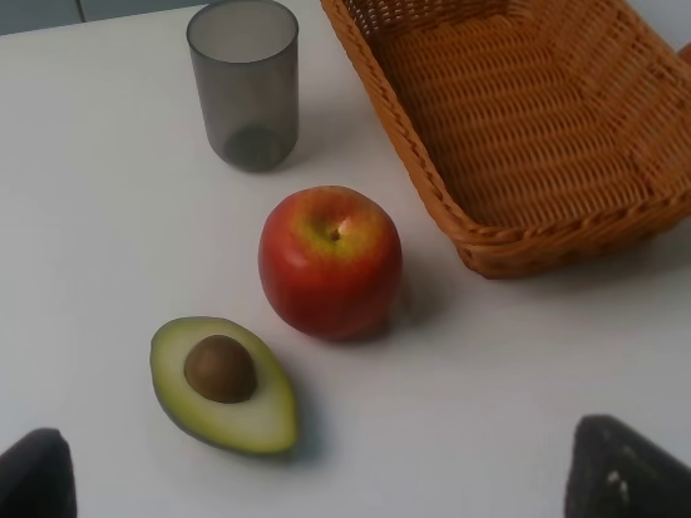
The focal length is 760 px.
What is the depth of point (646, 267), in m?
0.455
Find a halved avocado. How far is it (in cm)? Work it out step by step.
Location: (223, 383)
Edge pixels: (154, 385), (291, 385)
Size in the image = 291 - 154 = 137 px
Actual size ≈ 6.7 cm
Distance = focal length · actual size / size in the image = 760 · 6.7 / 137 = 37.2 cm
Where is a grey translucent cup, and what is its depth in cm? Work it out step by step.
Location: (243, 79)
Edge pixels: (196, 86), (297, 84)
Size in the image = √((297 - 196)² + (86 - 84)²) = 101 px
Actual size ≈ 6.1 cm
Distance = focal length · actual size / size in the image = 760 · 6.1 / 101 = 45.9 cm
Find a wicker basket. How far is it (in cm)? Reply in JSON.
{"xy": [516, 98], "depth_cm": 53.2}
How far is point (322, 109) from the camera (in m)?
0.547
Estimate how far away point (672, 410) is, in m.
0.396
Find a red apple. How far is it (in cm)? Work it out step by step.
Location: (330, 261)
Edge pixels: (330, 186), (330, 340)
Size in the image = 340 - 186 = 154 px
Actual size ≈ 8.3 cm
Distance = focal length · actual size / size in the image = 760 · 8.3 / 154 = 41.0 cm
